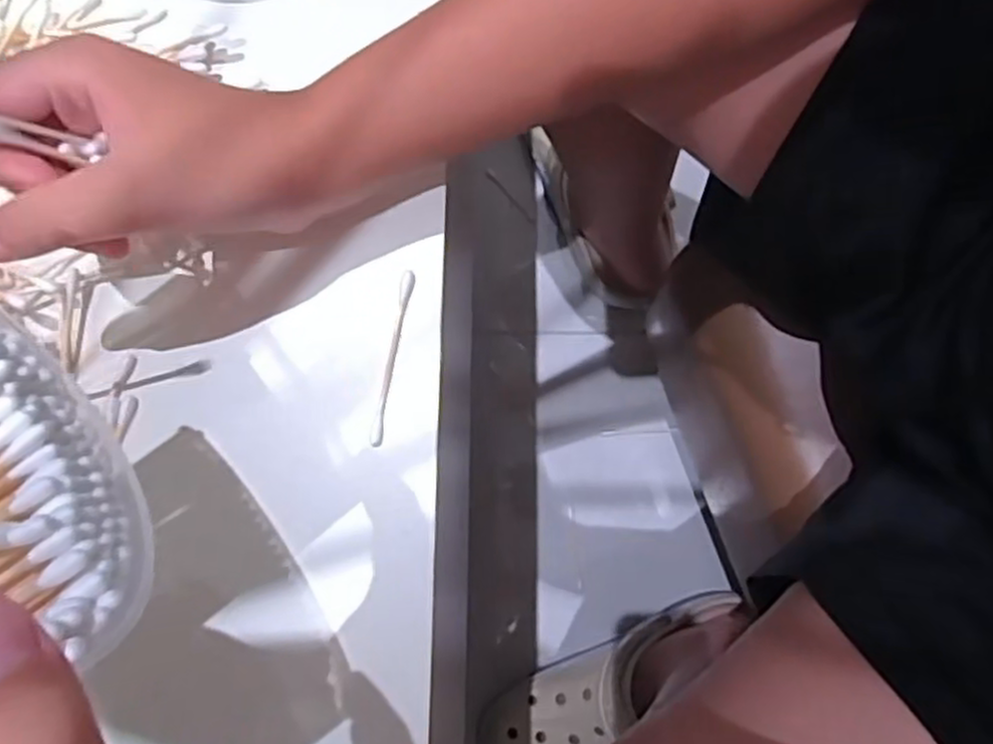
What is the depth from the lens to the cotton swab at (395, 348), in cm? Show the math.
Edge pixels: (409, 269), (376, 448)
Actual span across the view ≈ 7.3 cm
Span in the image = √((409 - 376)² + (448 - 269)²) = 182 px
Focal length ≈ 740 px
Depth = focal length × actual span / span in the image = 740 × 7.3 / 182 = 29.7 cm
